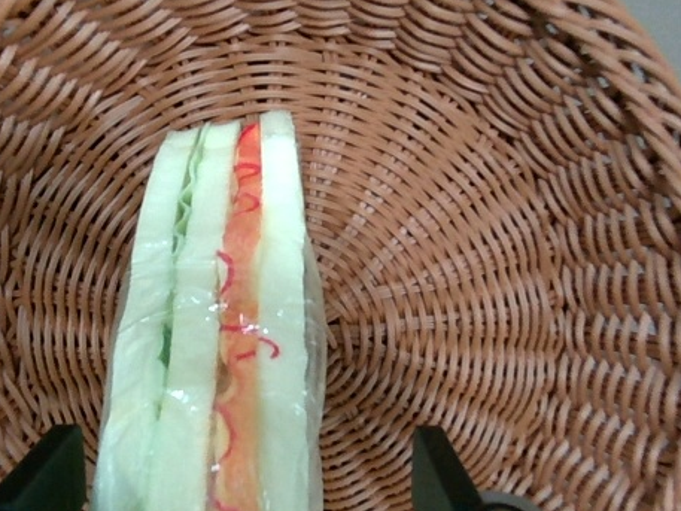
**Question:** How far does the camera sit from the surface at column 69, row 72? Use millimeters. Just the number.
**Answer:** 191

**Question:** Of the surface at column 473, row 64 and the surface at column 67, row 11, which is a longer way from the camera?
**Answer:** surface at column 473, row 64

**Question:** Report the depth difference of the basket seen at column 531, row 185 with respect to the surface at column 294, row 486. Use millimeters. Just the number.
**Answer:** 98

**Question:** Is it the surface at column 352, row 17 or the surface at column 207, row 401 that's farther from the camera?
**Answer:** surface at column 352, row 17

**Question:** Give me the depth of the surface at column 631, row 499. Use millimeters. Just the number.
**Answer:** 207

